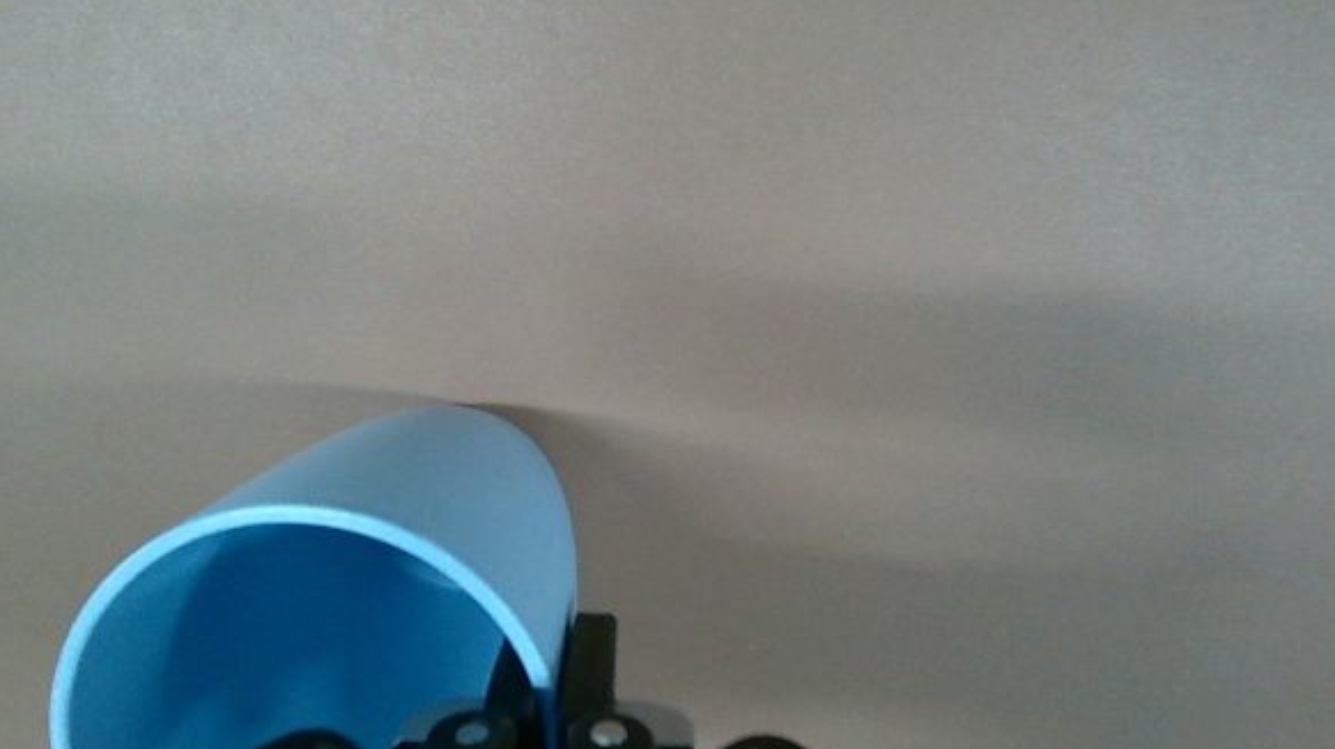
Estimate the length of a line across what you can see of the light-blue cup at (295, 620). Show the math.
Actual size ≈ 6.7 cm
Edge pixels: (92, 596), (560, 652)
Size in the image = √((560 − 92)² + (652 − 596)²) = 471 px
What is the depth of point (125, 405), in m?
0.232
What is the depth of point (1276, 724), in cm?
23.0
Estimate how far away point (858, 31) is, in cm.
20.6
